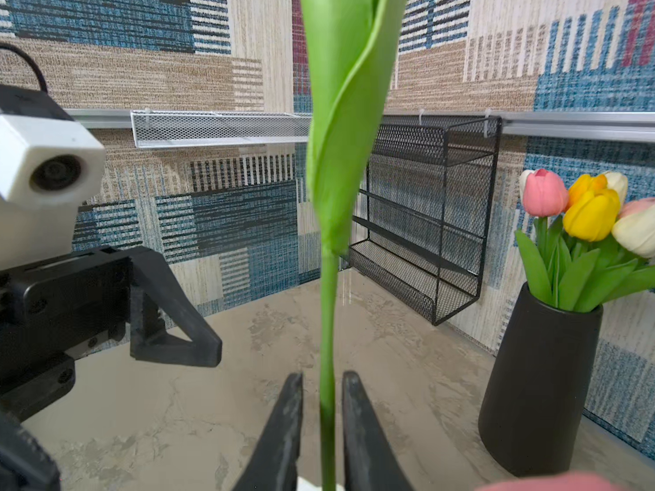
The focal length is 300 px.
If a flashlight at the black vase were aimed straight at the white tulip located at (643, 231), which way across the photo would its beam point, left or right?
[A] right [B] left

A

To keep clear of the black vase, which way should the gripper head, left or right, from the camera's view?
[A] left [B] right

A

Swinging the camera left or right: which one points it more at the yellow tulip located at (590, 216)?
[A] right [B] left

A

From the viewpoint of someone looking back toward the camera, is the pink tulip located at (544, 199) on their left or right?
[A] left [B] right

A

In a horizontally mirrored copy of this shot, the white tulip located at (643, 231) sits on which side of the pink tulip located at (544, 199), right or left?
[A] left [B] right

A

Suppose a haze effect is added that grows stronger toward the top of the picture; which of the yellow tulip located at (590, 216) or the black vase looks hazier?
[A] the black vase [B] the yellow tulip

B

